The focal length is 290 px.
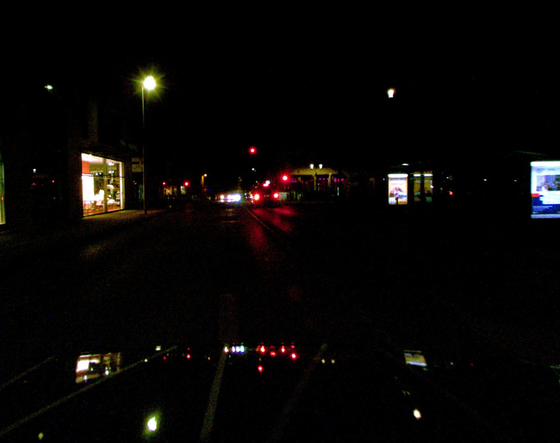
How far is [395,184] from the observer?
19.5m

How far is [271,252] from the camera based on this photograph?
7805mm

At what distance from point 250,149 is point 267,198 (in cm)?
1165

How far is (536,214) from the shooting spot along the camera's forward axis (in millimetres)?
11414

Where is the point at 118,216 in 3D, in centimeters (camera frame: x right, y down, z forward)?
(-957, -20, 1576)

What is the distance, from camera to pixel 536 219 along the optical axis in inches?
449

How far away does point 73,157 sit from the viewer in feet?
42.6

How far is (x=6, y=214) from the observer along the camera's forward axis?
29.4ft

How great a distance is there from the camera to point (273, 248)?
27.3 feet

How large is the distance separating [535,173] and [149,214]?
59.0ft

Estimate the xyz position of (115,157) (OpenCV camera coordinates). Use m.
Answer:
(-10.76, -4.08, 17.16)

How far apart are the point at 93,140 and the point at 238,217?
962 cm

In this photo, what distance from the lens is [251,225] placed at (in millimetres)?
13631

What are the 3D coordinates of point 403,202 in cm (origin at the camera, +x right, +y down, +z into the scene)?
(729, -124, 1975)

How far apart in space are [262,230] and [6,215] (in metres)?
9.55

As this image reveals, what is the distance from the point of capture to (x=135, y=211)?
1995 cm
